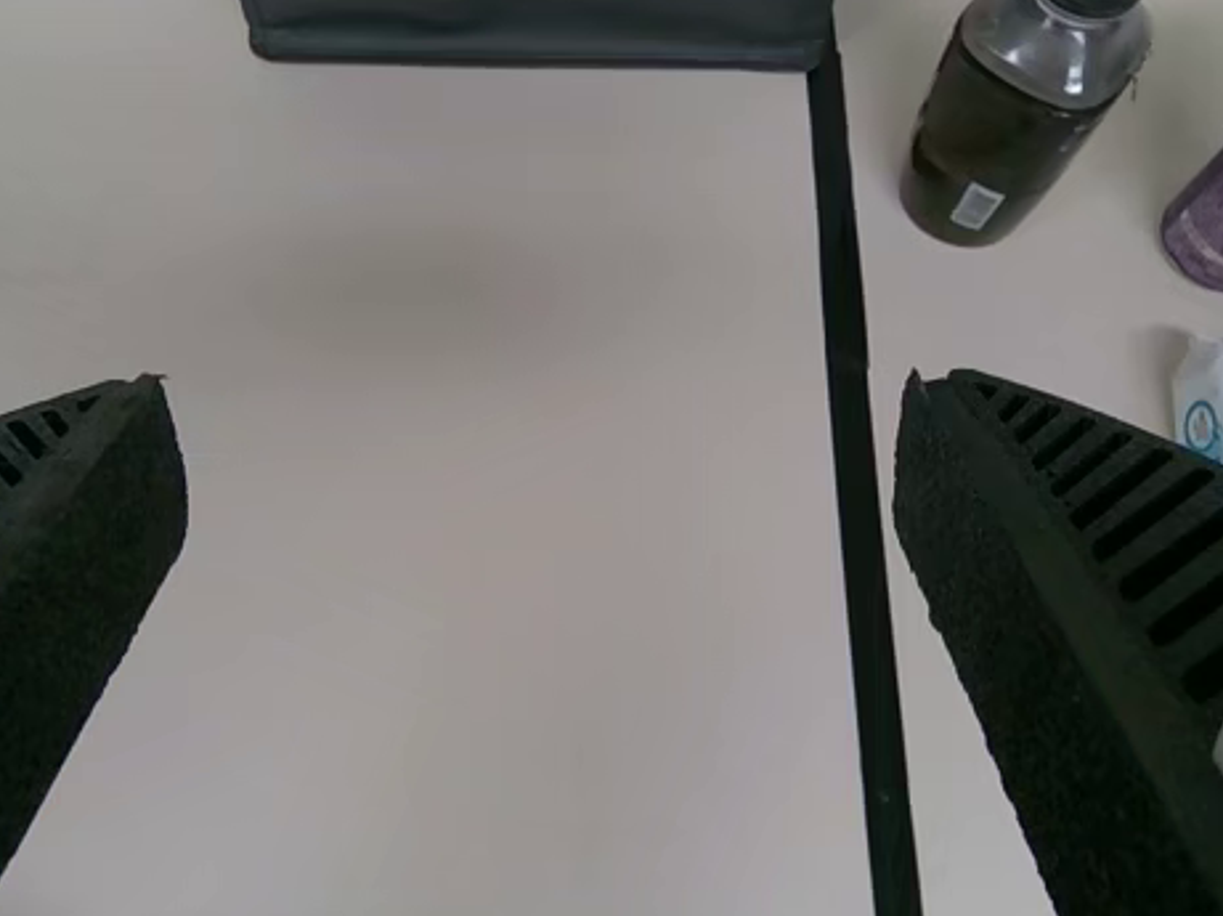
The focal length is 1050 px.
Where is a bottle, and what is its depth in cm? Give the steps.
Pixel: (1051, 43)
Edges: (961, 19), (1097, 121)
Size in pixels = √((1097 − 961)² + (121 − 19)²) = 170 px
Actual size ≈ 6.5 cm
Depth = focal length × actual size ÷ size in pixels = 1050 × 6.5 ÷ 170 = 40.1 cm
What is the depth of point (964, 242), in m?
0.49
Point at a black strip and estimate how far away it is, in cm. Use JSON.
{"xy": [834, 179], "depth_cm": 51.6}
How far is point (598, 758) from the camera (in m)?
0.40
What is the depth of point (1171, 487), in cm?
8.7
